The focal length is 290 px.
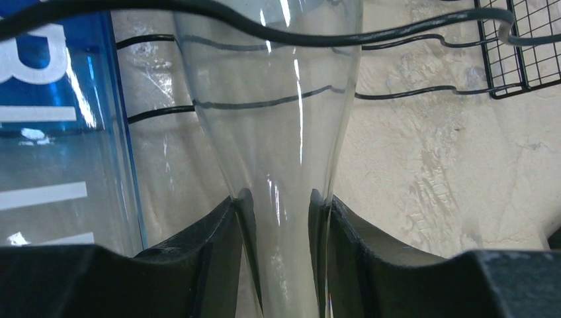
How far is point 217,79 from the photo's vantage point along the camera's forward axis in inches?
6.89

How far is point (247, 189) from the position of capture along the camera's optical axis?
0.584ft

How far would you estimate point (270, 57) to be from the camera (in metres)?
0.19

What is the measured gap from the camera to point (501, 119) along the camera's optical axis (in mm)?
265

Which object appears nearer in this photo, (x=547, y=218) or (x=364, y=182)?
(x=364, y=182)

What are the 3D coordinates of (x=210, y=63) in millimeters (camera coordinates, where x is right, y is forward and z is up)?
(-46, 174, 60)

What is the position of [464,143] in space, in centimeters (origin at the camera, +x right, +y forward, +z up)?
(15.4, 24.6, 1.7)

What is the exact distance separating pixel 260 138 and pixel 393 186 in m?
0.11

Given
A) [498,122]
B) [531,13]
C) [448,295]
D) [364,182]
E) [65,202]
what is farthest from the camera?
[531,13]

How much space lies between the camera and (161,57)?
0.16 m

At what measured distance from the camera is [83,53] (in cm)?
14.5

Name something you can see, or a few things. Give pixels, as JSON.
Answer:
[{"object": "clear wine bottle", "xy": [264, 100]}]

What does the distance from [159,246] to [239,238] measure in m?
0.03

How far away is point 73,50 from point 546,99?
0.40 meters

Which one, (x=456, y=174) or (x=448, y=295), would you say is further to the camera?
(x=456, y=174)

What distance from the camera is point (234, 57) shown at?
0.591ft

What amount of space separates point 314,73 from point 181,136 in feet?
0.33

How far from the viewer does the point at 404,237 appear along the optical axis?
0.714 feet
